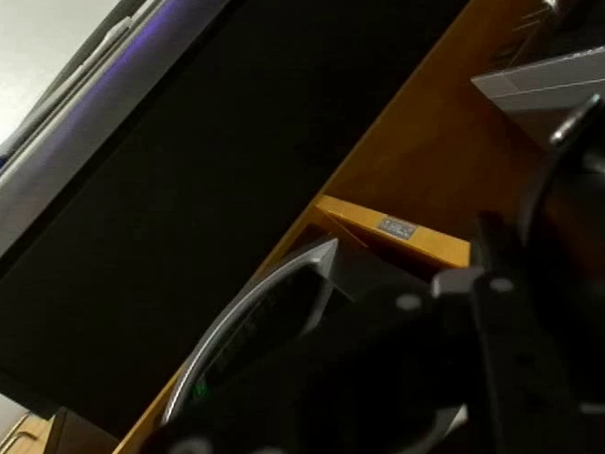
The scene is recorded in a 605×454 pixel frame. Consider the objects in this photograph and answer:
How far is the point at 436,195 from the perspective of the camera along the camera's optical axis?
2.900 feet

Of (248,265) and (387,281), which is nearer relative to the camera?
(387,281)

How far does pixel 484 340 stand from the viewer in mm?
104

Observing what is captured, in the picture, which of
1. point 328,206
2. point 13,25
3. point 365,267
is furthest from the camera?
point 13,25

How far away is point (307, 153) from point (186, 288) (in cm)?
22.7

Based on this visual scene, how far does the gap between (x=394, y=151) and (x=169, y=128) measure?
0.282 m

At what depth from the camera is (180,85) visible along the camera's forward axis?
0.835 metres

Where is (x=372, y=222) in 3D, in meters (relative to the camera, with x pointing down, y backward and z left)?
(-0.004, -0.643, -0.068)

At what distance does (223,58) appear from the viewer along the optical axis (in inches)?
33.03

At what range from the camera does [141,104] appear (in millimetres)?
830

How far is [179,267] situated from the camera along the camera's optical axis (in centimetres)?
85.6

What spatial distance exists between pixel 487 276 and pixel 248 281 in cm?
75.0

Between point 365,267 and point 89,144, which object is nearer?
point 365,267

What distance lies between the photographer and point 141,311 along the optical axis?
853 millimetres

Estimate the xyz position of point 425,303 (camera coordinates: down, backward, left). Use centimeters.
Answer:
(1.4, -12.1, -2.2)

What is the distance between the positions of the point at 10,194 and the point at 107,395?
0.262 m

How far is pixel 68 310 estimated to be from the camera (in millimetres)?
838

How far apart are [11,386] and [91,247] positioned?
0.574 feet

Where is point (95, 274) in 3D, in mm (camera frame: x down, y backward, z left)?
(55, -840, 242)

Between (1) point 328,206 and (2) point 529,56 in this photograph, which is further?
(1) point 328,206

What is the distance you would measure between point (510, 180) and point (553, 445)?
86.7 cm

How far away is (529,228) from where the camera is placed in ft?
0.488

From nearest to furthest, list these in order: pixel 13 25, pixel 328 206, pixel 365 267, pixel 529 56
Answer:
pixel 365 267, pixel 529 56, pixel 328 206, pixel 13 25
